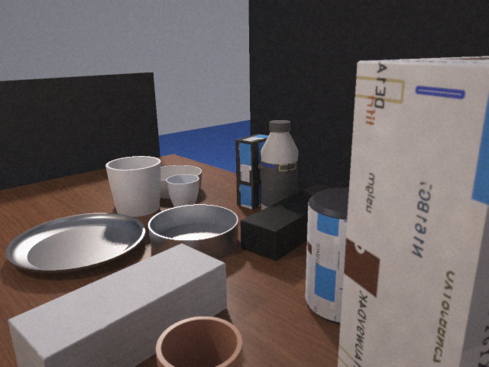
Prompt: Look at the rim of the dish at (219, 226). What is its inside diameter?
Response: 11.1 centimeters

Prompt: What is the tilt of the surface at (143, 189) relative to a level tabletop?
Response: 84 deg

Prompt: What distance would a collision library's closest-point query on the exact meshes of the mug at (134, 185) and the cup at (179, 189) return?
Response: 0.8 centimeters

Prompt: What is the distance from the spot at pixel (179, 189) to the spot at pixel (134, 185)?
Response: 6.8 centimeters

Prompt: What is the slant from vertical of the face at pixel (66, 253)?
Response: 90 deg

